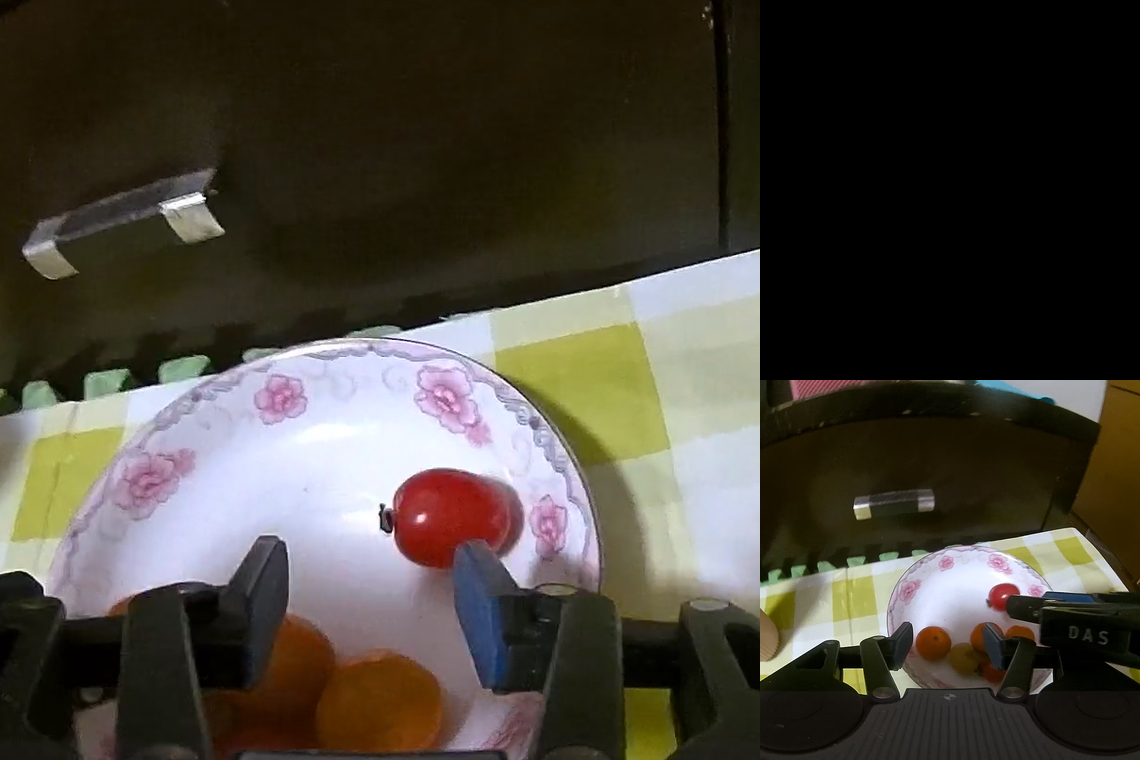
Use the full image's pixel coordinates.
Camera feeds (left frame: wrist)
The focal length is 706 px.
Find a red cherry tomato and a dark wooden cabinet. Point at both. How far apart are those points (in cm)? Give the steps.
Red cherry tomato: pixel (453, 517), depth ≈ 19.8 cm
Dark wooden cabinet: pixel (362, 115), depth ≈ 22.4 cm
Offset in the image plane ≈ 13.1 cm
Depth offset = 22.4 − 19.8 = 2.6 cm
Distance = √(offset in the image plane² + depth offset²) = √(13.1² + 2.6²) = 13.4 cm
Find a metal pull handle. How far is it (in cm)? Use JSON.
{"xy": [124, 217], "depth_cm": 24.6}
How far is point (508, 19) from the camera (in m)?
0.192
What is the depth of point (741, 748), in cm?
5.4
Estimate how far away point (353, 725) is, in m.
0.164
